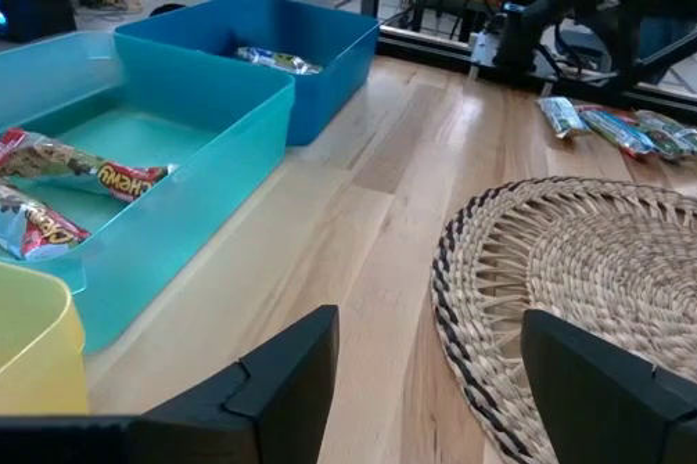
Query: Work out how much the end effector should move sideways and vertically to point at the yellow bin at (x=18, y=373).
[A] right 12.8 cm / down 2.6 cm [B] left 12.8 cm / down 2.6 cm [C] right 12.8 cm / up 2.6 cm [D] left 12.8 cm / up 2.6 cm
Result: B
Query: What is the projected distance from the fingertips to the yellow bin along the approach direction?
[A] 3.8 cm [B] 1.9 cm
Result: B
